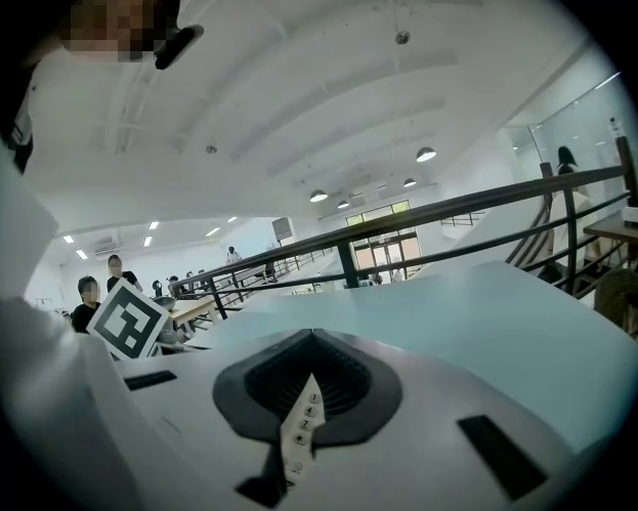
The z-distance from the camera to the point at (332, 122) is 120.7 in.
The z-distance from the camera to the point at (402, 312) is 15.9 in.
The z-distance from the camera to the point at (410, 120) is 116.9 in.
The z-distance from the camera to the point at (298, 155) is 161.7 in.
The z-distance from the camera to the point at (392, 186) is 237.6 in.
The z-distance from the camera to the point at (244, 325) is 23.8 in.
